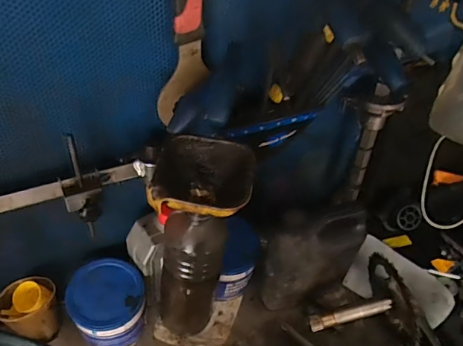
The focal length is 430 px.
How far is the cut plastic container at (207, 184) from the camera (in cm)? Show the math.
Edges: (146, 185), (253, 185)
True size ≈ 10.8 cm
Apparent size = 253 - 146 = 107 px
Distance = focal length × true size / apparent size = 430 × 10.8 / 107 = 43.4 cm
